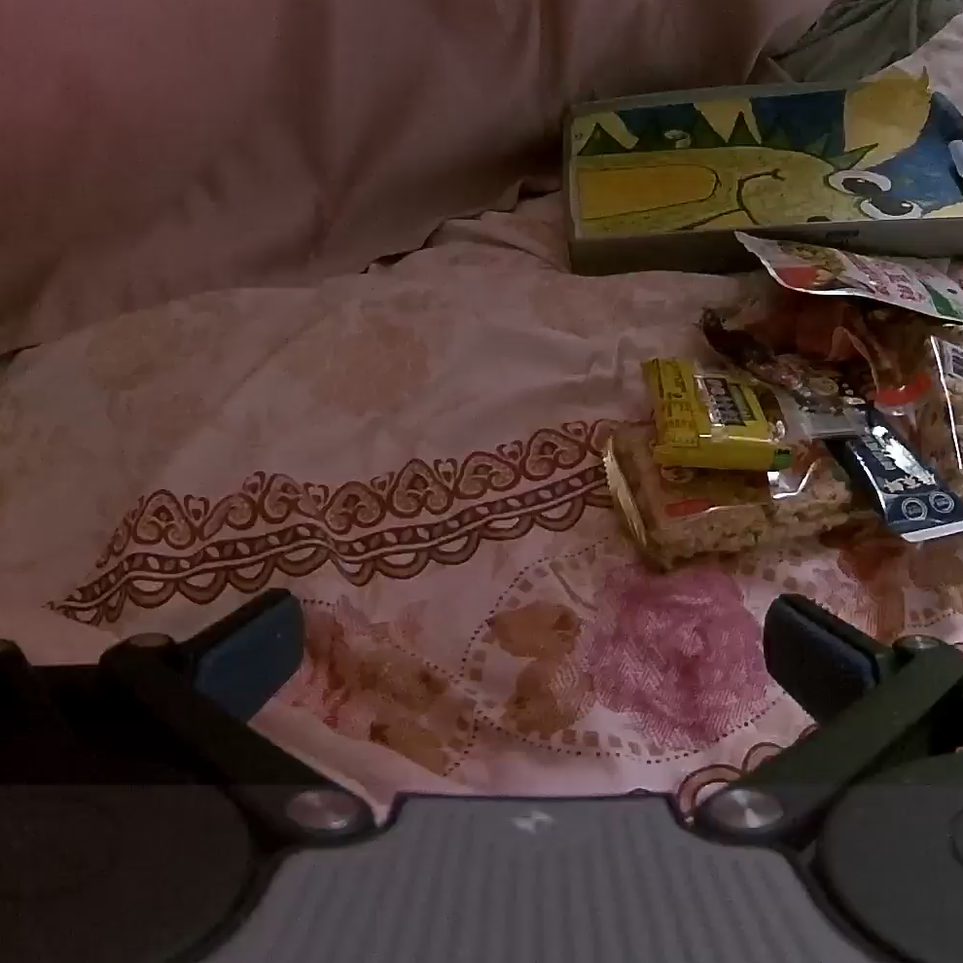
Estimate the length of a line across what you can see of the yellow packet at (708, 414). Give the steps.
Physical span ≈ 5.6 cm
Edges: (653, 411), (775, 419)
Span in pixels = √((775 − 653)² + (419 − 411)²) = 122 px
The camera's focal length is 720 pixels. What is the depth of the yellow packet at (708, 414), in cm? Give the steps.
Depth = focal length × physical span / span in pixels = 720 × 5.6 / 122 = 33.0 cm
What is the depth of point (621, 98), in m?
0.63
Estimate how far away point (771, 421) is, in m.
0.31
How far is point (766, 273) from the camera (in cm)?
44.8
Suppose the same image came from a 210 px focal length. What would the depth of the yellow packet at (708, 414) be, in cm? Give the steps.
Depth = focal length × physical span / span in pixels = 210 × 5.6 / 122 = 9.6 cm
